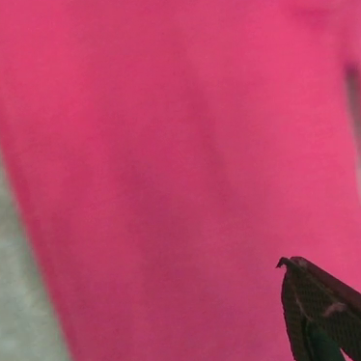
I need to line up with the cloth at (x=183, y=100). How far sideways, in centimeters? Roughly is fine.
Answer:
right: 3cm
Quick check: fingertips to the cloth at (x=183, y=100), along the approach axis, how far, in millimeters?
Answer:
approximately 126mm
